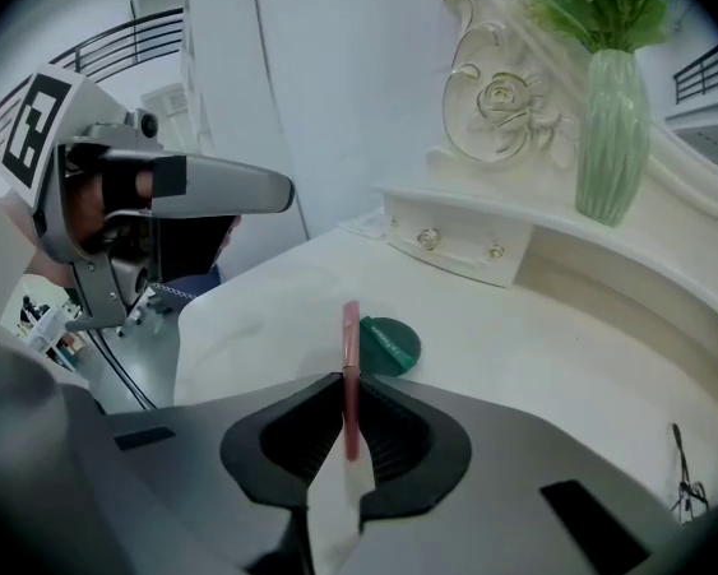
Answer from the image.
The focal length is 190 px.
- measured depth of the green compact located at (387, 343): 13.3 cm.
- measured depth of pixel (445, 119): 20.0 cm.
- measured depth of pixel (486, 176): 20.6 cm.
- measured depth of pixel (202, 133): 72.1 cm.
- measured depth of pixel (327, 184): 55.7 cm.
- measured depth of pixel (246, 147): 52.9 cm.
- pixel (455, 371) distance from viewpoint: 12.3 cm.
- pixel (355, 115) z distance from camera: 34.8 cm.
